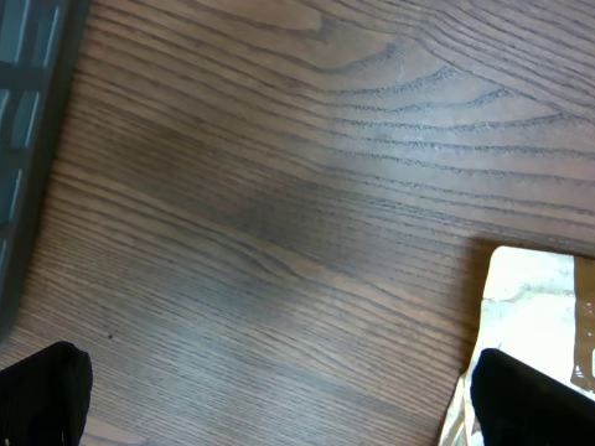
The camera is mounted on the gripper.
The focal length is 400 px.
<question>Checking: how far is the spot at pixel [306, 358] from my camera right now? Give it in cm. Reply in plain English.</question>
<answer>Its depth is about 25 centimetres.</answer>
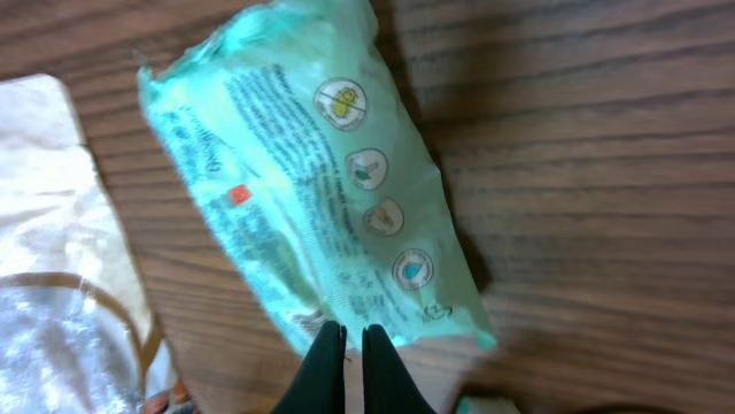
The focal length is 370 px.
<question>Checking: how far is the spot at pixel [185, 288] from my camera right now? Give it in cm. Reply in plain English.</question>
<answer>Its depth is about 17 centimetres.</answer>
